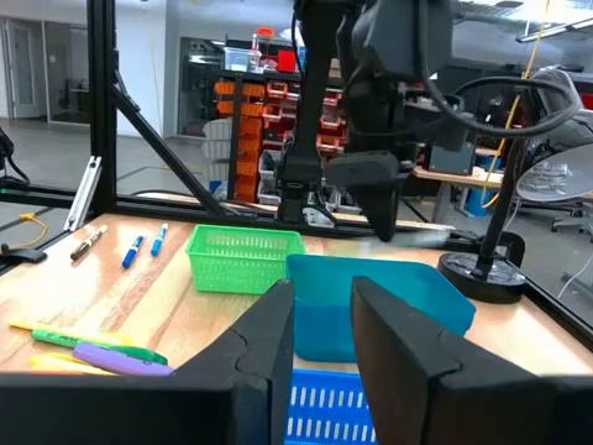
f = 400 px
Q: Report the depth value at pixel (379, 368).
[A] 4.3 centimetres
[B] 2.3 centimetres
[C] 15.8 centimetres
[D] 8.3 centimetres
A: D
Q: Estimate depth: pixel (309, 289).
[A] 228.9 centimetres
[B] 49.9 centimetres
[C] 490.1 centimetres
[D] 106.9 centimetres
A: B
Q: Give me the range from the camera to pixel (493, 338).
[A] 27.5 centimetres
[B] 15.6 centimetres
[C] 48.4 centimetres
[D] 8.9 centimetres
A: C
Q: In three-dimensional space, how far apart are pixel (325, 388) and pixel (379, 368)?
[A] 13.2 centimetres
[B] 22.6 centimetres
A: B
